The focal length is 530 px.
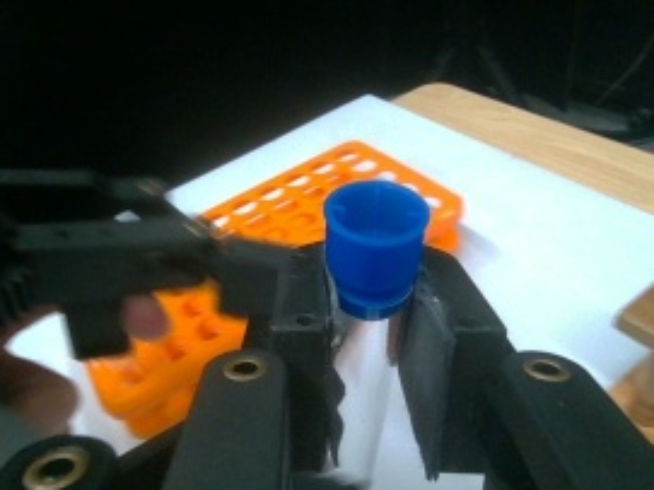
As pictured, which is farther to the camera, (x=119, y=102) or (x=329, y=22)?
(x=329, y=22)

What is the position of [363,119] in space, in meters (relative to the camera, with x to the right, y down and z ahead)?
(0.037, -0.129, 0.544)

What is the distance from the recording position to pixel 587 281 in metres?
0.33

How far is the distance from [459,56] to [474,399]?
1569 mm

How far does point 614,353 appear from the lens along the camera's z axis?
28.8cm

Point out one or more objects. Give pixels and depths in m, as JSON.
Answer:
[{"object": "blue cap", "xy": [377, 247], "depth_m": 0.066}]

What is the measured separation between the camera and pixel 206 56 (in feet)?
3.44

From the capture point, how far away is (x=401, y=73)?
5.014 feet

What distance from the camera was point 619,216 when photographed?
370 millimetres

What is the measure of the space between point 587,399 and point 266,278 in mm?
75

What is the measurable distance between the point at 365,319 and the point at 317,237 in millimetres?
261

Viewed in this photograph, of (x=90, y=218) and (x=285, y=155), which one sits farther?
(x=285, y=155)

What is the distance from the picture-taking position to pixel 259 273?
12.0cm

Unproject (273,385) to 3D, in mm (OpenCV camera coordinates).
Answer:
(-6, 17, 63)

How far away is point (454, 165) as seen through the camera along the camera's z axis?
453 millimetres

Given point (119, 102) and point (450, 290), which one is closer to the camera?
point (450, 290)

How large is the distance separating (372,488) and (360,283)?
21.3 cm

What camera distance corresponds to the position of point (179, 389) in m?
0.27
